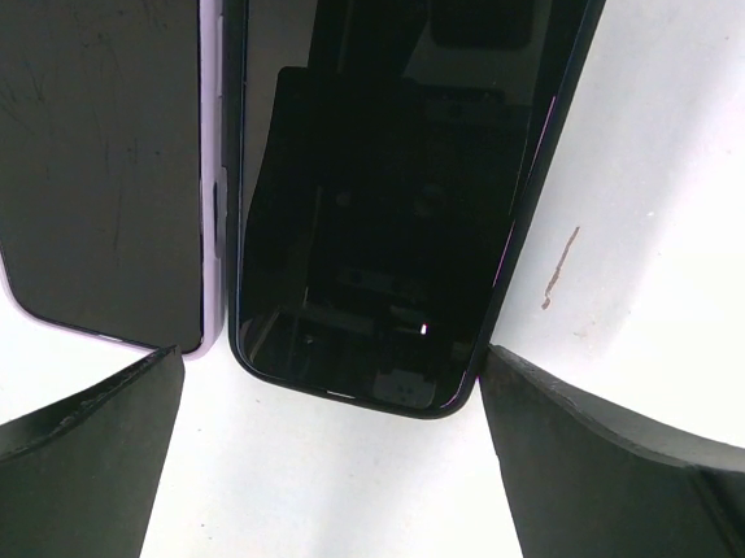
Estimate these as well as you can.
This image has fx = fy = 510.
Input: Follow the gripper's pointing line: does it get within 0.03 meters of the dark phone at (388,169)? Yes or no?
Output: No
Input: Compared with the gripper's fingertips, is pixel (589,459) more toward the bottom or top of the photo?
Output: Bottom
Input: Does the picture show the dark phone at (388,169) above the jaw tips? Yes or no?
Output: Yes
